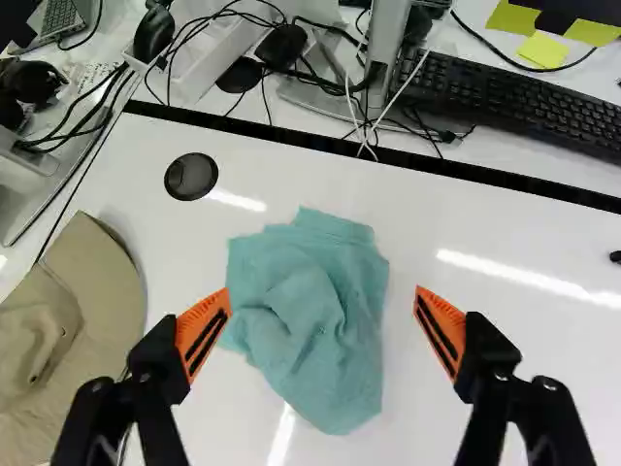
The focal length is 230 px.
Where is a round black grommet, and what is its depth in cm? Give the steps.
Location: (191, 177)
Edge pixels: (164, 176), (217, 176)
Apparent size = 217 - 164 = 53 px
Real size ~ 8.9 cm
Depth = focal length * real size / apparent size = 230 * 8.9 / 53 = 38.6 cm
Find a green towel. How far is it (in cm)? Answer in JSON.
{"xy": [309, 331], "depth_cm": 26.1}
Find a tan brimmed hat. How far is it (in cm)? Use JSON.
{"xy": [92, 292], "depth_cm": 30.4}
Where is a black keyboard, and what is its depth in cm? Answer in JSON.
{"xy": [529, 106], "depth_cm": 35.9}
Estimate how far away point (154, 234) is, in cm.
35.3
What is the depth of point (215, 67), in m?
0.402
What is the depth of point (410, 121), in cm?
38.0
